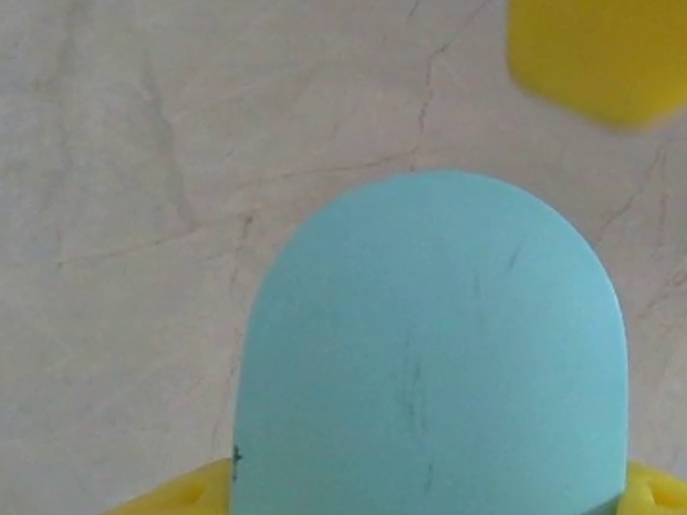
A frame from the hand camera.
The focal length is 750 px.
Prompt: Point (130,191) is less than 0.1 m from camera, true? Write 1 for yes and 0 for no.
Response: 0

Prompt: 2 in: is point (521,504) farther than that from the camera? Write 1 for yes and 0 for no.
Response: 1

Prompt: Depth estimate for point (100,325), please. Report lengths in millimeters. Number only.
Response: 232

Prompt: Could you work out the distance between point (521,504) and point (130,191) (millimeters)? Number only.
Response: 196

